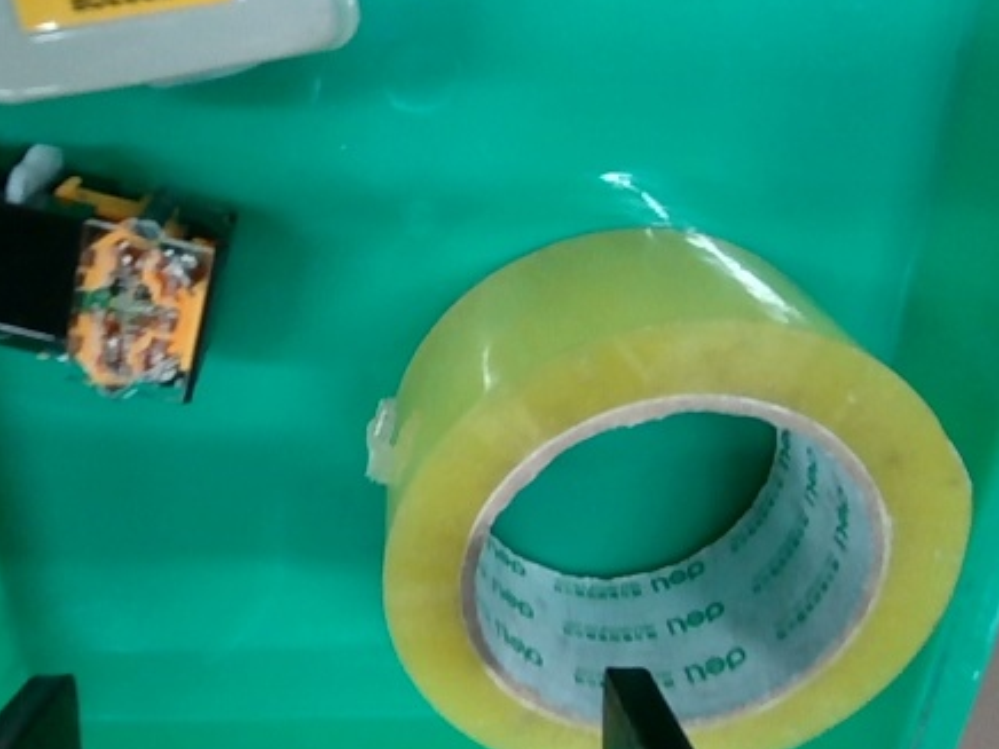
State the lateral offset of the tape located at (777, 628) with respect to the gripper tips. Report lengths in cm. right: 9.3 centimetres
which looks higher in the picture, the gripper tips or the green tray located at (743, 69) the green tray located at (743, 69)
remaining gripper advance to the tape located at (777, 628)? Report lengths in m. approximately 0.030 metres
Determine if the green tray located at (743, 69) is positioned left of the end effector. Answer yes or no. no
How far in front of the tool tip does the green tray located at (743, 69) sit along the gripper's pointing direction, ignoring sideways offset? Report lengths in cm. approximately 2.0 centimetres
